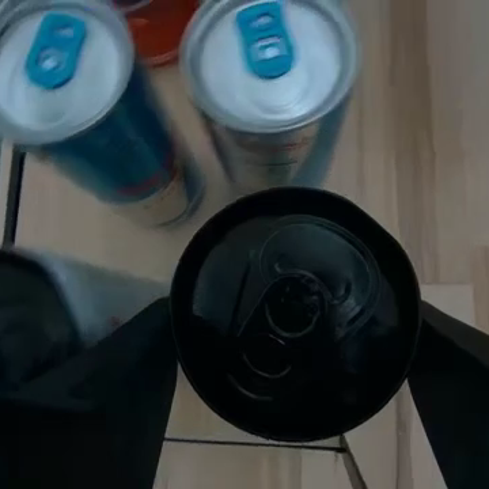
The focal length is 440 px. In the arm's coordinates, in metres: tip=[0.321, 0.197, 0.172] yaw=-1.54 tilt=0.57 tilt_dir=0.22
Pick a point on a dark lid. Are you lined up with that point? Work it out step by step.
Dark lid: at (291, 306)
Where the gripper would land: (301, 325)
Error right in the image ≈ -0.001 m
Error up in the image ≈ 0.004 m
Image right, in the arm's axes = (cos(yaw), sin(yaw)) = (cos(-1.54), sin(-1.54)) = (0.031, -1.000)
Image up, in the arm's axes = (-sin(yaw), cos(yaw)) = (1.000, 0.031)
Move = error right * image right + error up * image up = -0.001 * (0.031, -1.000) + 0.004 * (1.000, 0.031) = (0.004, 0.001) m
New position = tip + move = (0.321, 0.197) + (0.004, 0.001) = (0.325, 0.198) m
Length of the move = sqrt(0.004^2 + 0.001^2) = 0.004 m
Lined up (within 0.02 m)? 0.004 < 0.02, so yes
